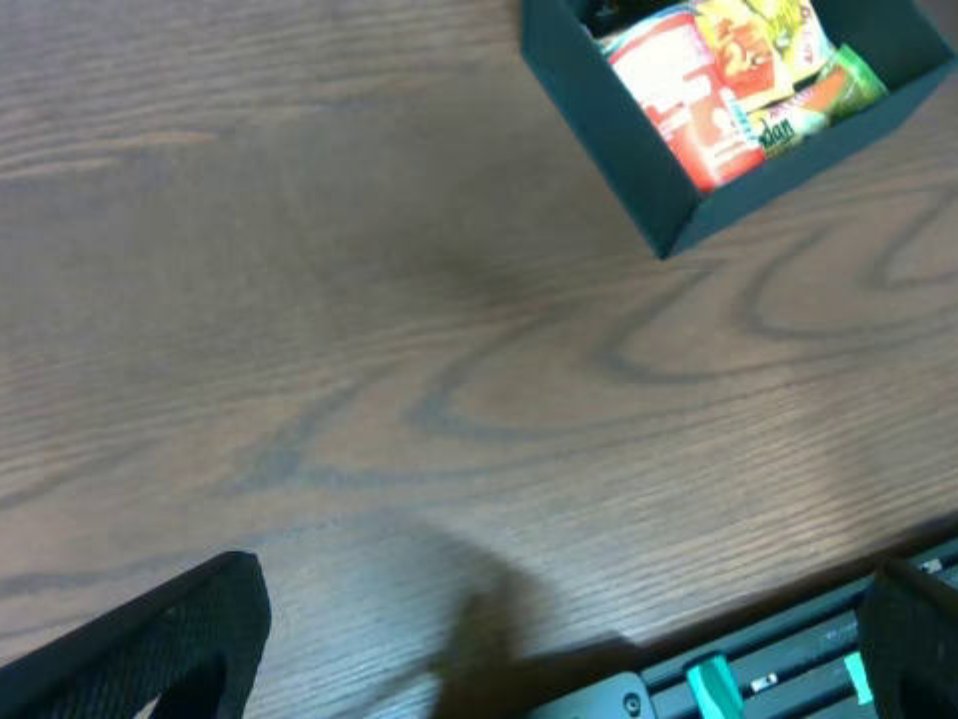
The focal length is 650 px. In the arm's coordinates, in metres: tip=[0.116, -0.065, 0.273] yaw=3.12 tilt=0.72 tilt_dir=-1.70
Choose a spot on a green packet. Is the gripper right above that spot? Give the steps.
Green packet: pixel (849, 88)
Spot straight below the gripper: (510, 544)
Offset right in the picture ≈ 0.216 m
Offset up in the picture ≈ 0.292 m
Picture right, in the arm's axes = (cos(yaw), sin(yaw)) = (cos(3.12), sin(3.12)) = (-1.000, 0.022)
Picture up, in the arm's axes = (-sin(yaw), cos(yaw)) = (-0.022, -1.000)
Move = offset right × picture right + offset up × picture up = 0.216 × (-1.000, 0.022) + 0.292 × (-0.022, -1.000) = (-0.222, -0.287) m
New position = tip + move = (0.116, -0.065) + (-0.222, -0.287) = (-0.106, -0.352) m
Length of the move = √((-0.222)² + (-0.287)²) = 0.363 m
Lined up (within 0.02 m)? 0.363 ≥ 0.02, so no
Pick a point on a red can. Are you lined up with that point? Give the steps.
Red can: pixel (663, 62)
Spot straight below the gripper: (510, 544)
Offset right in the picture ≈ 0.081 m
Offset up in the picture ≈ 0.275 m
Picture right, in the arm's axes = (cos(yaw), sin(yaw)) = (cos(3.12), sin(3.12)) = (-1.000, 0.022)
Picture up, in the arm's axes = (-sin(yaw), cos(yaw)) = (-0.022, -1.000)
Move = offset right × picture right + offset up × picture up = 0.081 × (-1.000, 0.022) + 0.275 × (-0.022, -1.000) = (-0.087, -0.273) m
New position = tip + move = (0.116, -0.065) + (-0.087, -0.273) = (0.029, -0.338) m
Length of the move = √((-0.087)² + (-0.273)²) = 0.287 m
Lined up (within 0.02 m)? 0.287 ≥ 0.02, so no
